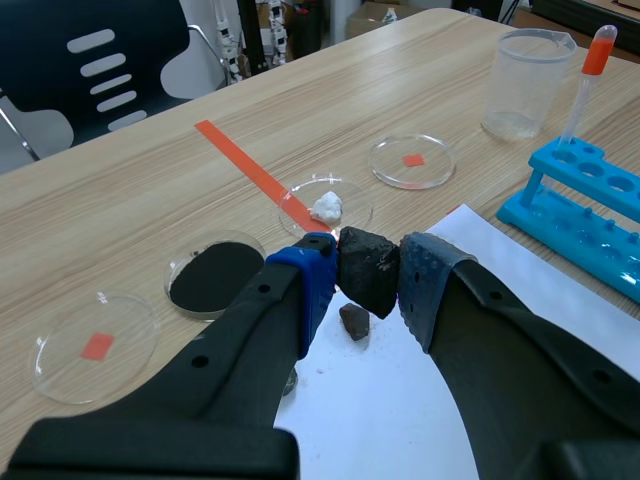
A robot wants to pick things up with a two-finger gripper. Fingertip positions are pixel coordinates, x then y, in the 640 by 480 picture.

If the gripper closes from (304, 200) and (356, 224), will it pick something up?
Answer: Yes

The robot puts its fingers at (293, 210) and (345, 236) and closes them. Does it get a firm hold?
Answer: No

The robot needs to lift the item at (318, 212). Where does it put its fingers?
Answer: [[310, 202], [351, 220]]

